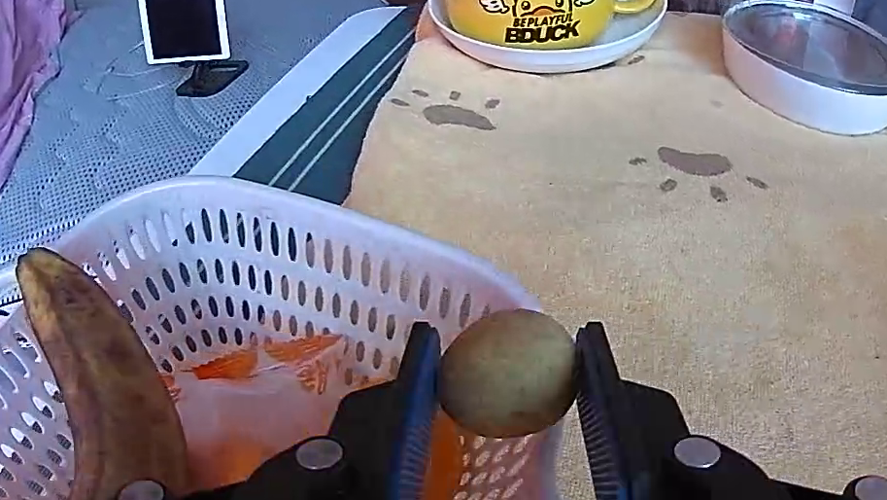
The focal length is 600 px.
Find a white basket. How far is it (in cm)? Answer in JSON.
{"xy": [209, 267], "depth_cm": 19.8}
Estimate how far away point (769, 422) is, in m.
0.20
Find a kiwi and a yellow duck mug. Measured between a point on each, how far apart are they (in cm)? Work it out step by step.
Kiwi: at (506, 377), depth ≈ 11.1 cm
Yellow duck mug: at (555, 0), depth ≈ 38.4 cm
Offset across the image ≈ 16.6 cm
Depth offset = 38.4 − 11.1 = 27.3 cm
Distance = √(offset across the image² + depth offset²) = √(16.6² + 27.3²) = 32.0 cm
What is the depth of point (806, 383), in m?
0.21
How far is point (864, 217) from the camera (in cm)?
28.1
